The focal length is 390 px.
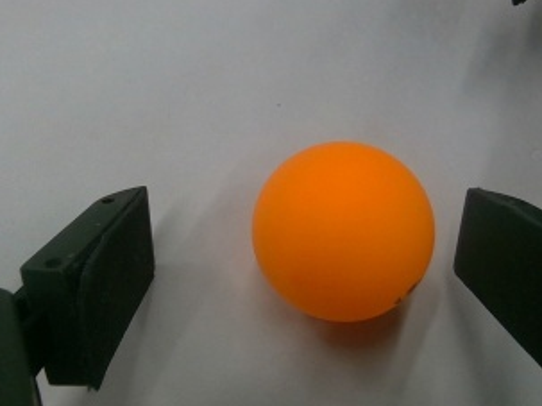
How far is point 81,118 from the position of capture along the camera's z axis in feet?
0.40

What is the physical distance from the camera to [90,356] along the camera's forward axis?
0.199ft

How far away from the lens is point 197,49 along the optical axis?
142 millimetres

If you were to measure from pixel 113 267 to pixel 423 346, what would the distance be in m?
0.08

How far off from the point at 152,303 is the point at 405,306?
65 mm

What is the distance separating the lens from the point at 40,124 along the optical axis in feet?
0.39

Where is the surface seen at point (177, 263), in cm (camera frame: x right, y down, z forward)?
(-2.5, 1.6, 10.2)

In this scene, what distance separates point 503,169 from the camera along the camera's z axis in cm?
12.9

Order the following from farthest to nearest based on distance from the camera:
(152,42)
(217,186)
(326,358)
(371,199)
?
(152,42), (217,186), (326,358), (371,199)

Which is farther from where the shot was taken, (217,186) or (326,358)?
(217,186)

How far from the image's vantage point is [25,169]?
0.11 metres

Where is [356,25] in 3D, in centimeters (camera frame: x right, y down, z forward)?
(3.5, -7.2, 15.8)

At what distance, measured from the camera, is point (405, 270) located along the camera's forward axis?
0.245 ft

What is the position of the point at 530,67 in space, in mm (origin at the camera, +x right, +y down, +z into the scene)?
(104, -54, 156)

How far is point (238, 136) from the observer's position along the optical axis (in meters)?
0.12

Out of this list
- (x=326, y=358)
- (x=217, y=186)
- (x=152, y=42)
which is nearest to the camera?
(x=326, y=358)

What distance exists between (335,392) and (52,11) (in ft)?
0.53

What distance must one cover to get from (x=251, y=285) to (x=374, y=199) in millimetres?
43

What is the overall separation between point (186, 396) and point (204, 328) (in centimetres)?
1.5

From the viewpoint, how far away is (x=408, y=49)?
154mm

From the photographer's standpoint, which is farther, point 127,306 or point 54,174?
point 54,174

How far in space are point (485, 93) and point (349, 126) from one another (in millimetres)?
58

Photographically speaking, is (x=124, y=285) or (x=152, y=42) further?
(x=152, y=42)
